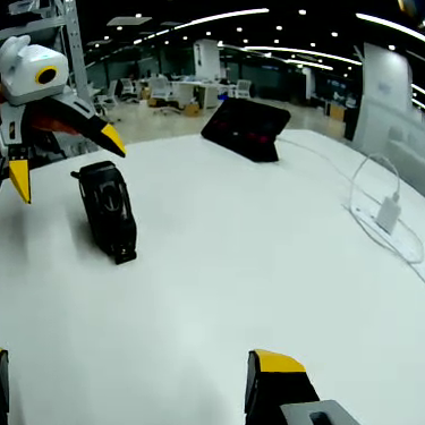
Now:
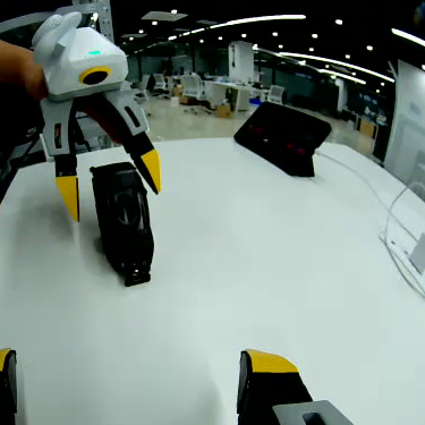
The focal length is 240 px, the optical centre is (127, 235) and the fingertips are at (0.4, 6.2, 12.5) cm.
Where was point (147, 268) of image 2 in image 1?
[133, 247]
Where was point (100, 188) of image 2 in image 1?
[87, 183]
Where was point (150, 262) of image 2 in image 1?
[134, 242]
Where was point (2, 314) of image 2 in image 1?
[5, 315]
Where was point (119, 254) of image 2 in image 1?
[107, 237]
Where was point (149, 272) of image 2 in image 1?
[135, 250]
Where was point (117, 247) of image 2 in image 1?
[105, 231]
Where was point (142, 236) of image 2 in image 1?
[125, 220]
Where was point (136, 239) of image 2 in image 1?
[121, 223]
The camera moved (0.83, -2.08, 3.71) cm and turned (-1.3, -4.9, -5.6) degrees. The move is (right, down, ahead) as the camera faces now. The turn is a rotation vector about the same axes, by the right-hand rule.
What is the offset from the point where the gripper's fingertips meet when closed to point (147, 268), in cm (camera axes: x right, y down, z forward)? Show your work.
Match in image 1: (133, 247)
Lens distortion: small
With the camera's turn undone = (133, 247) rotated by (1.3, 4.9, 5.6) degrees = (153, 243)
Shift in y = 243 - 268 = -25 px
Pixels from centre = 243 - 235 = 8 px
Depth = (focal length * move down - pixels from centre * move ahead) / shift = (240 * (-2.08) - 8 * 3.71) / (-25) = (-499.2 - 29.68) / (-25) = -528.88 / (-25) = 21.2 cm
Right of the camera = (x - centre x) * depth / focal length = (147 - 127) * 21.2 / 240 = 1.8 cm
Down from the camera = (y - centre y) * depth / focal length = (268 - 235) * 21.2 / 240 = 2.9 cm
Offset = (right, down, depth) - fingertips = (1.8, 2.9, 21.2) - (0.4, 6.2, 12.5) = (1.4, -3.3, 8.7) cm
If I closed now, would that point be between the fingertips? no
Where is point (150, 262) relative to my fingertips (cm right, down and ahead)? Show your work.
Match in image 1: (134, 242)
Lens distortion: small
With the camera's turn undone = (134, 242) rotated by (1.3, 4.9, 5.6) degrees = (154, 238)
Shift in y = 238 - 262 = -24 px
Pixels from centre = 238 - 235 = 3 px
Depth = (focal length * move down - pixels from centre * move ahead) / shift = (240 * (-2.08) - 3 * 3.71) / (-24) = (-499.2 - 11.13) / (-24) = -510.33 / (-24) = 21.3 cm
Right of the camera = (x - centre x) * depth / focal length = (150 - 127) * 21.3 / 240 = 2.0 cm
Down from the camera = (y - centre y) * depth / focal length = (262 - 235) * 21.3 / 240 = 2.4 cm
Offset = (right, down, depth) - fingertips = (2.0, 2.4, 21.3) - (0.4, 6.2, 12.5) = (1.6, -3.8, 8.8) cm
If I closed now, would that point be between the fingertips? no
